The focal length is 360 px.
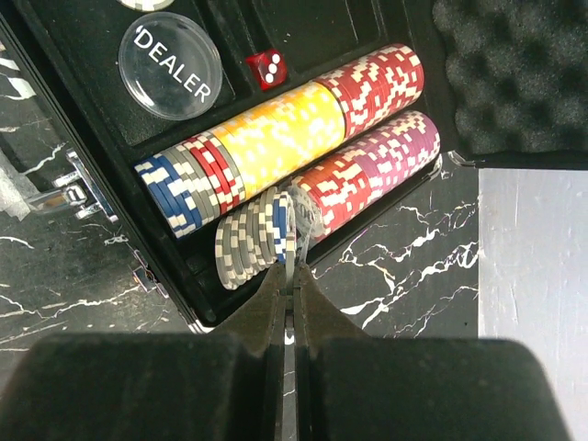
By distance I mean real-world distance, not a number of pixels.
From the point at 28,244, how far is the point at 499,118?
27.3cm

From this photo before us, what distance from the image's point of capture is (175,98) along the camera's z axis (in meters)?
0.180

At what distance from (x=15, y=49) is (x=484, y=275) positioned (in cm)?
40.4

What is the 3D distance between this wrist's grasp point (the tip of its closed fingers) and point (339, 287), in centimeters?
13.5

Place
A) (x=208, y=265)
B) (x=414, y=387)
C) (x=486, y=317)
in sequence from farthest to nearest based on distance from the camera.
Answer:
(x=486, y=317) → (x=208, y=265) → (x=414, y=387)

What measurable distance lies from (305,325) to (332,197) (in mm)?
123

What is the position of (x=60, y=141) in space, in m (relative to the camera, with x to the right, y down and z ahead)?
(-0.110, -0.039, 0.168)

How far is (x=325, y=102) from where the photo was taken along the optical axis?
188 millimetres

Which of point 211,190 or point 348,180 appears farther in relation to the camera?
point 348,180

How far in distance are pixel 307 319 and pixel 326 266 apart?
0.593ft

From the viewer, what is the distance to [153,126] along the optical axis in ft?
0.593

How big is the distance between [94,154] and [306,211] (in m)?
0.105

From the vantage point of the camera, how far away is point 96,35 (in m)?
0.162

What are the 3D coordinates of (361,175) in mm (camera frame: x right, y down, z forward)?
(39, -28, 208)

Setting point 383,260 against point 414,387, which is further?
point 383,260

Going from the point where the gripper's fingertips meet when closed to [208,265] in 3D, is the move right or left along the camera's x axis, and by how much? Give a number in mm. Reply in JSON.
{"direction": "left", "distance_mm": 46}

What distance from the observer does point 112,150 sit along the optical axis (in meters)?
0.143

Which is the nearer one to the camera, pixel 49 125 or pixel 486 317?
pixel 49 125

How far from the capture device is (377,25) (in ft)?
0.731

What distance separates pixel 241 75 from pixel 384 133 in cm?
9.4

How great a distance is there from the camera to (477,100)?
0.232 meters

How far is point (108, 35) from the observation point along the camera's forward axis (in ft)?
0.539

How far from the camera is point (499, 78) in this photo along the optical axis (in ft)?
0.708

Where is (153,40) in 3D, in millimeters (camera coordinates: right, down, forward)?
(-67, -88, 170)

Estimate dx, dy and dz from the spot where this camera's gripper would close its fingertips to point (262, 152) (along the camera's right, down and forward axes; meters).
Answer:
(-0.014, -0.054, 0.022)

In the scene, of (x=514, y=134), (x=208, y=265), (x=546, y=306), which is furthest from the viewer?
(x=546, y=306)

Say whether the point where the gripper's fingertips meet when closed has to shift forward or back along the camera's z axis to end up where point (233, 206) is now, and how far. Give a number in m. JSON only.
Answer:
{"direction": "forward", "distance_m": 0.031}
